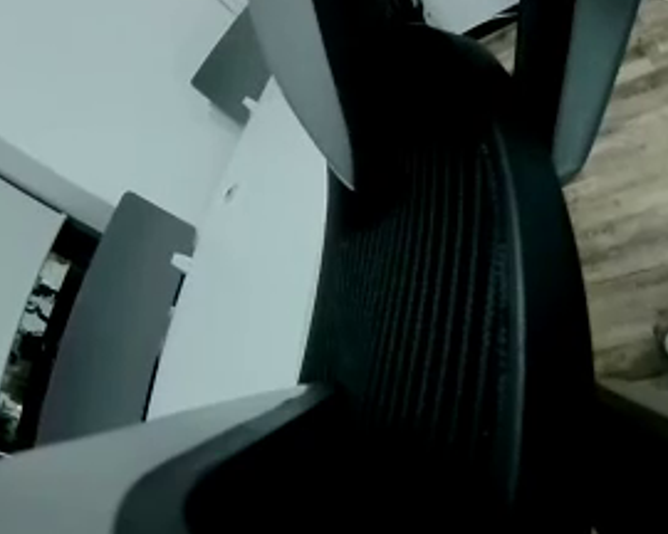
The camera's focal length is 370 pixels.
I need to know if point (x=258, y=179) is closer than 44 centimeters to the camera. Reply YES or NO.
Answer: NO.
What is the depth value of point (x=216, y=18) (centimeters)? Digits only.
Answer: 144.7
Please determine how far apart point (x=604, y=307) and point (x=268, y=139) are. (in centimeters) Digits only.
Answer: 114.0
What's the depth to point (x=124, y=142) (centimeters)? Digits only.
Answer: 112.5
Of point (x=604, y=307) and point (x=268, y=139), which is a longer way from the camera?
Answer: point (x=268, y=139)
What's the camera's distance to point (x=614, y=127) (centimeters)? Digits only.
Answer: 101.7
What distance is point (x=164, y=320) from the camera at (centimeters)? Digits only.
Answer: 106.5
